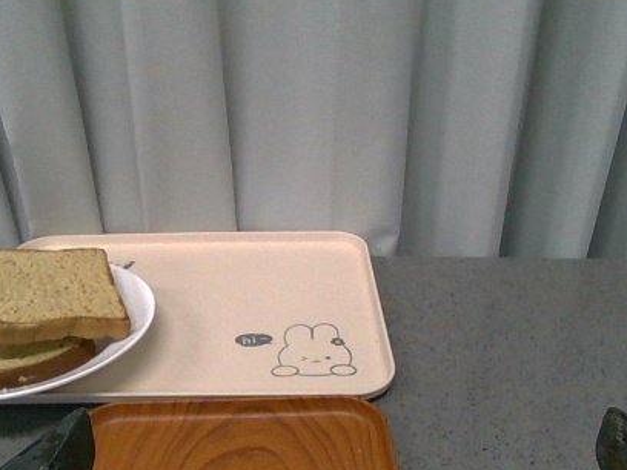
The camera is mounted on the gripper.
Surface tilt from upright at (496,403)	90°
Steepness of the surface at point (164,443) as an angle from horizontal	1°
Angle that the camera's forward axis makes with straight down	63°
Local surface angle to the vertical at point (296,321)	88°
